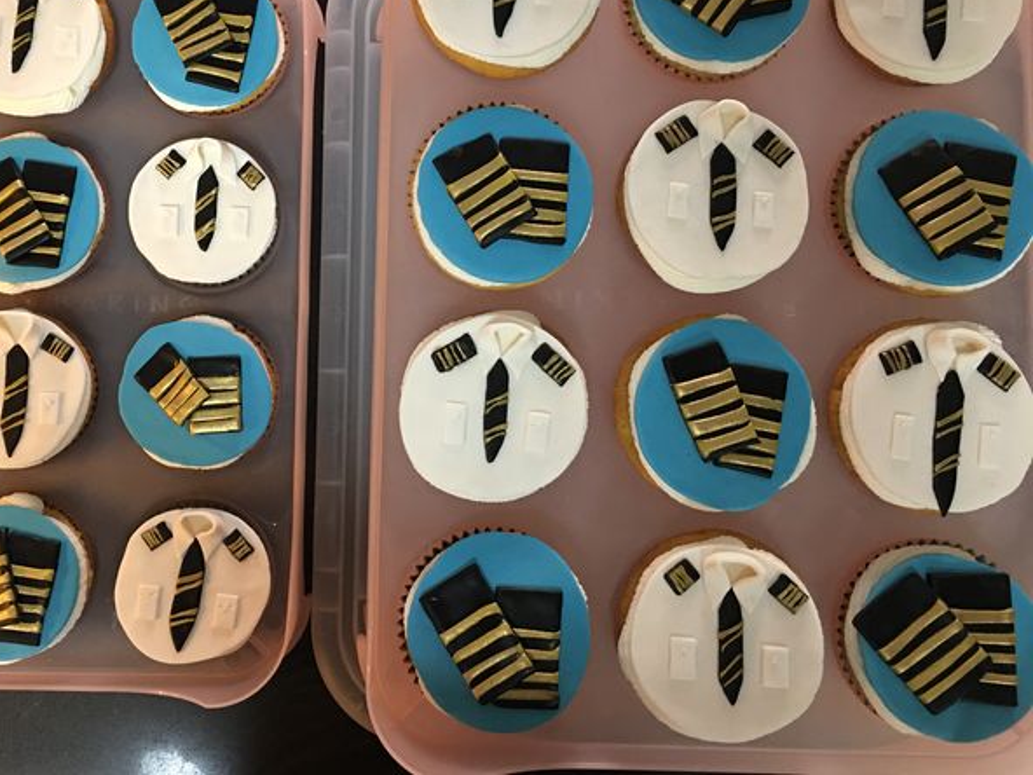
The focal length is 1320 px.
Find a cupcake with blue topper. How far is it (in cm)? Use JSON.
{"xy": [498, 630], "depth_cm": 41.9}
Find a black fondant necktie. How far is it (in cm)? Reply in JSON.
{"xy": [946, 440], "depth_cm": 43.3}
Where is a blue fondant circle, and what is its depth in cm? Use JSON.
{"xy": [676, 435], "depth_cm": 42.9}
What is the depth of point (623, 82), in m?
0.46
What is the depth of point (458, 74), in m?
0.47
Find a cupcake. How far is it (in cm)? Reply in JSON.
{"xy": [719, 639], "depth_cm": 42.1}
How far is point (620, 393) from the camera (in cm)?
44.7
